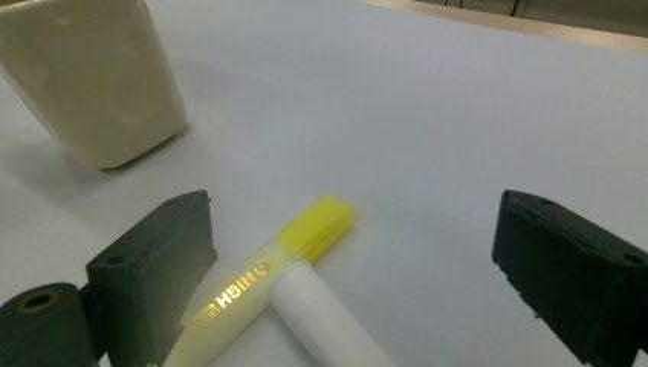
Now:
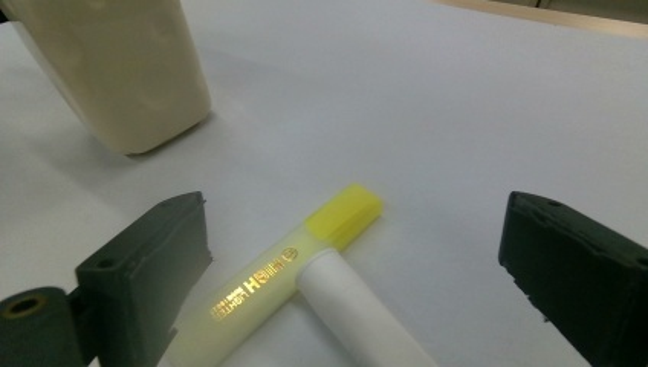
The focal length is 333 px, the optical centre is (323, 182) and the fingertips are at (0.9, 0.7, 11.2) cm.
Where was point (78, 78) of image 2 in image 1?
[46, 94]
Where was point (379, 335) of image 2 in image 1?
[348, 347]
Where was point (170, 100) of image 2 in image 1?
[143, 113]
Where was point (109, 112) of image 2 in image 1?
[79, 128]
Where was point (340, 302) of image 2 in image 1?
[309, 315]
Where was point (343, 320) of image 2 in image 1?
[312, 333]
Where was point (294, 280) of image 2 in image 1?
[266, 294]
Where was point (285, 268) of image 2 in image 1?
[256, 282]
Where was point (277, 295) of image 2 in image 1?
[249, 309]
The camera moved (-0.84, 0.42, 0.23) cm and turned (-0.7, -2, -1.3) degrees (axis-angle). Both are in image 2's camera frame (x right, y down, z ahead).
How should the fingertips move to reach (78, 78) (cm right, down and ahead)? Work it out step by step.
Same point in image 1: (46, 94)
Lens distortion: small
Without the rotation = (46, 94) rotated by (0.7, 2, 1.3) degrees = (66, 86)
Parallax in x = 66 - 78 = -12 px
Pixels from centre = 66 - 323 = -257 px
Depth = (focal length * move right - pixels from centre * move ahead) / parallax = (333 * (-0.84) - (-257) * 0.23) / (-12) = (-279.72 - (-59.11)) / (-12) = -220.61 / (-12) = 18.4 cm
Right of the camera: about -13.7 cm
Down from the camera: about -5.8 cm
Offset = (right, down, depth) - fingertips = (-13.7, -5.8, 18.4) - (0.9, 0.7, 11.2) = (-14.6, -6.5, 7.2) cm
Between the fingers? no
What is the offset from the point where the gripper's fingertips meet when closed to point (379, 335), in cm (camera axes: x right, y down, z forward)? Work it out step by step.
Same point in image 1: (348, 347)
Lens distortion: small
Without the rotation = (348, 347) rotated by (0.7, 2, 1.3) degrees = (356, 343)
Parallax in x = 356 - 379 = -23 px
Pixels from centre = 356 - 323 = 33 px
Depth = (focal length * move right - pixels from centre * move ahead) / parallax = (333 * (-0.84) - 33 * 0.23) / (-23) = (-279.72 - 7.59) / (-23) = -287.31 / (-23) = 12.5 cm
Right of the camera = (x - centre x) * depth / focal length = (379 - 323) * 12.5 / 333 = 2.1 cm
Down from the camera = (y - centre y) * depth / focal length = (335 - 182) * 12.5 / 333 = 5.7 cm
Offset = (right, down, depth) - fingertips = (2.1, 5.7, 12.5) - (0.9, 0.7, 11.2) = (1.2, 5.0, 1.3) cm
Between the fingers? no
